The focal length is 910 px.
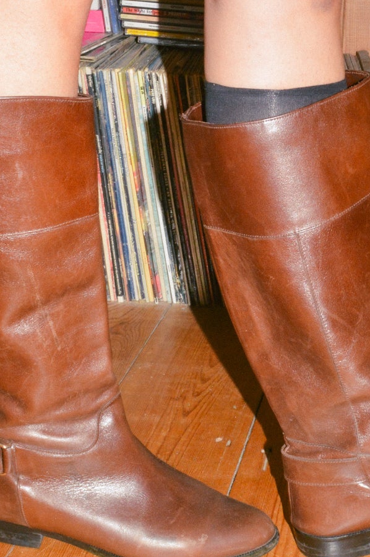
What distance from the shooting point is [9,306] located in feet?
2.63

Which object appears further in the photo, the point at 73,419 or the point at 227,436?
the point at 227,436

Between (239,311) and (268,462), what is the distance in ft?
0.90

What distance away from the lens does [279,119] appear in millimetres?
757

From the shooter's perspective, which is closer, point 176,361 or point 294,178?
point 294,178

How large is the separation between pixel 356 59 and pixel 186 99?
0.39 meters

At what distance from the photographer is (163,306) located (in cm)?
155

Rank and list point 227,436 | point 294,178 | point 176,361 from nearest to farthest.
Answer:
point 294,178, point 227,436, point 176,361

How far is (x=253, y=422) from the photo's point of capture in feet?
3.80

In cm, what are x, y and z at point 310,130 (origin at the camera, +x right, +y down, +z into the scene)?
(11, -13, 77)

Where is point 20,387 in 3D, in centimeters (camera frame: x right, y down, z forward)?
(-15, 10, 84)

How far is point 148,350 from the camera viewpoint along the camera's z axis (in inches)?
53.8

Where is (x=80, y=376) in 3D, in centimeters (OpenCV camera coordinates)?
(-10, 9, 85)

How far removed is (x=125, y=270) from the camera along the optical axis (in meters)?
1.56

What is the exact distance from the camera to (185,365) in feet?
4.32

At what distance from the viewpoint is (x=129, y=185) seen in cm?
151

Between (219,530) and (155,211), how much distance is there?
744mm

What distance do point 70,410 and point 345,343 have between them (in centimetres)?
26

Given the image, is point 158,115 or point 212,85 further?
point 158,115

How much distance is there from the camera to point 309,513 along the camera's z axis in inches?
34.8

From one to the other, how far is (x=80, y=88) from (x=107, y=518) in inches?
32.8

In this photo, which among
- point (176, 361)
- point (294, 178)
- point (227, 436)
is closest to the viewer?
point (294, 178)

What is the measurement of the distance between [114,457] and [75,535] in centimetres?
8
